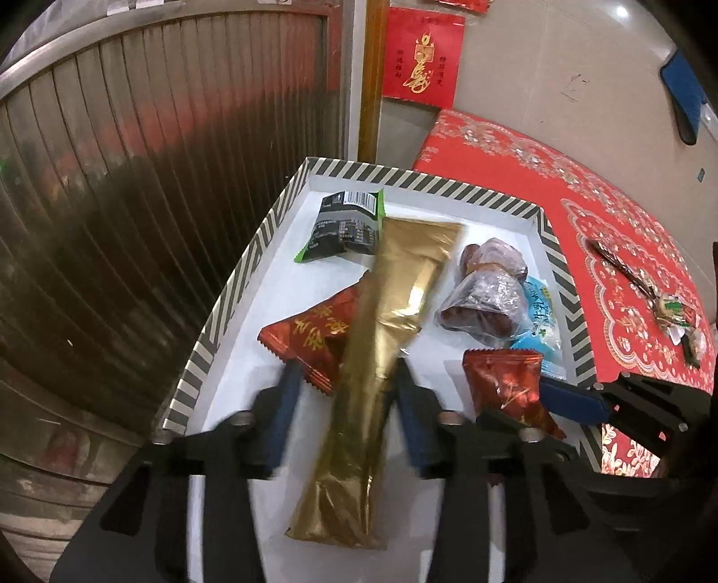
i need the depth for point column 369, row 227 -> about 18.4 cm
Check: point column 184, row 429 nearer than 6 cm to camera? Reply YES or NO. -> NO
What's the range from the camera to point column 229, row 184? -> about 31.8 cm
